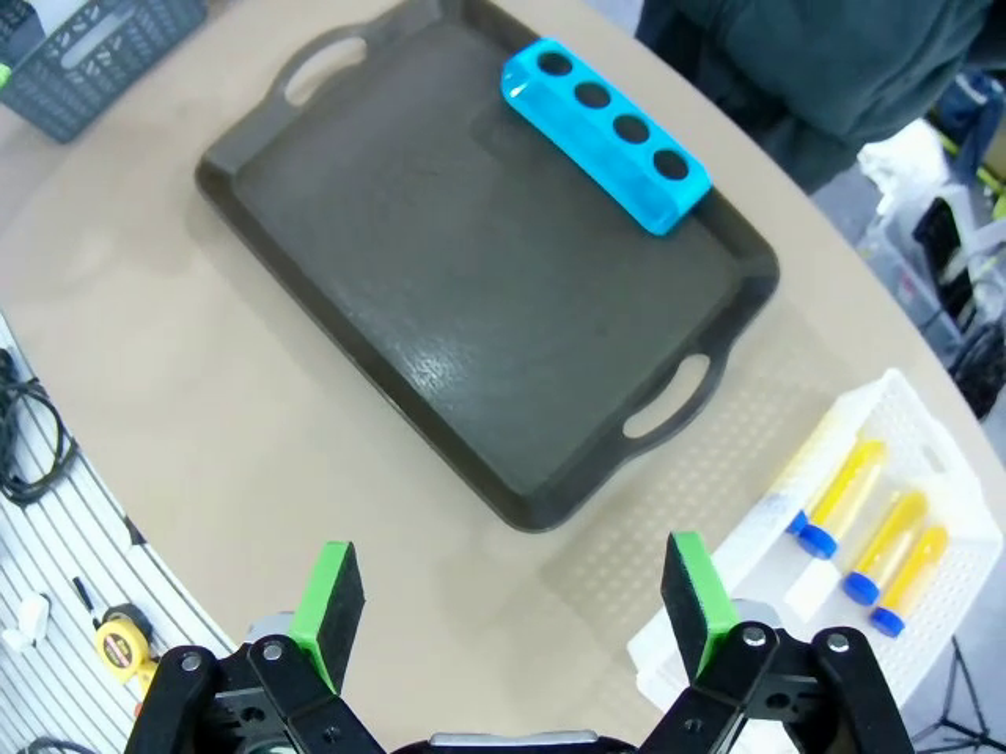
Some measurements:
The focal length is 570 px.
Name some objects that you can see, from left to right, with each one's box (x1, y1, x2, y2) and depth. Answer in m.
1. gray plastic basket: [0, 0, 207, 143], 0.352 m
2. black coiled cable: [0, 349, 79, 506], 0.483 m
3. yellow tape measure: [94, 605, 157, 694], 0.445 m
4. dark brown serving tray: [196, 0, 778, 531], 0.405 m
5. white plastic basket: [629, 369, 1003, 754], 0.400 m
6. yellow tube with blue cap: [797, 440, 888, 559], 0.382 m
7. yellow tube with blue cap: [844, 490, 929, 606], 0.377 m
8. yellow tube with blue cap: [871, 525, 949, 638], 0.371 m

